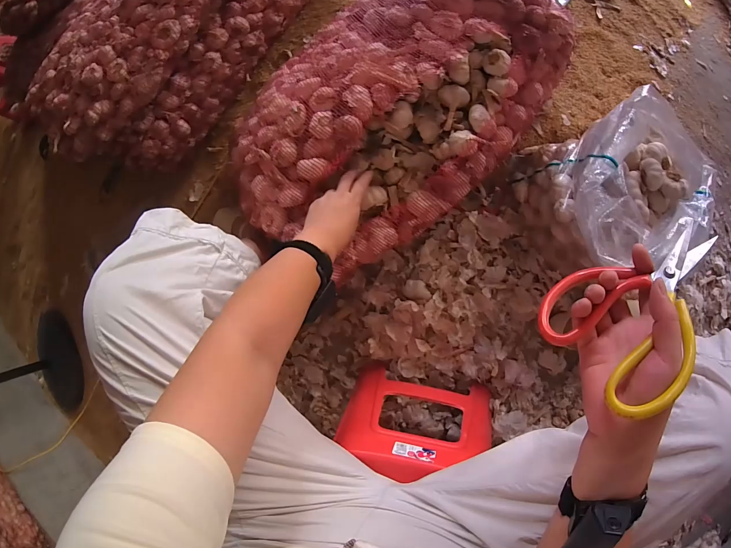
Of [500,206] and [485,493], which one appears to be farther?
[500,206]

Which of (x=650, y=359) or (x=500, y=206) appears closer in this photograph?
(x=650, y=359)

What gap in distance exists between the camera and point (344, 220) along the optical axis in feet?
1.578

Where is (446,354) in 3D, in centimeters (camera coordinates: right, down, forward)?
(16.4, 16.2, 69.5)

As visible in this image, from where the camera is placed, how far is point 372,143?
1.928ft

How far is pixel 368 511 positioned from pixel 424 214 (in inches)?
17.58

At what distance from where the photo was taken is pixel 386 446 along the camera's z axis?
0.449m

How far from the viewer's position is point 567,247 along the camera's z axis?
53.3cm

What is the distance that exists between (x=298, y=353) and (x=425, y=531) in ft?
1.789

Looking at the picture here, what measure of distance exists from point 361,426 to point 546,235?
17.69 inches

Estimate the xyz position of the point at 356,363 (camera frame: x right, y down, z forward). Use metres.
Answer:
(-0.020, 0.194, 0.752)

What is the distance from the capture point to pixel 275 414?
0.401 metres

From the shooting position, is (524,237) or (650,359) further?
(524,237)

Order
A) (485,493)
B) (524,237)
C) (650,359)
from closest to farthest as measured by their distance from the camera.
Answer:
(650,359)
(485,493)
(524,237)

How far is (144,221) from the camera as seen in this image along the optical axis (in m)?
0.474

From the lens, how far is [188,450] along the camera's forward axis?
0.572ft

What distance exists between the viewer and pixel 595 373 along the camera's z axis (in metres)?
0.216

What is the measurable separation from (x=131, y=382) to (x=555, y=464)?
46.4 centimetres

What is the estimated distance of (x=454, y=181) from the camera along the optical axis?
0.555 metres

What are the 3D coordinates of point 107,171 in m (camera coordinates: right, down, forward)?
(-0.698, -0.294, 0.739)

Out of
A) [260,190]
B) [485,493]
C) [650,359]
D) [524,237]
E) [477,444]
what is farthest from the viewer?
[524,237]

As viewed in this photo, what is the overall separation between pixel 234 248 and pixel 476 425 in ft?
1.656

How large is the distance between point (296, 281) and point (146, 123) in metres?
0.618
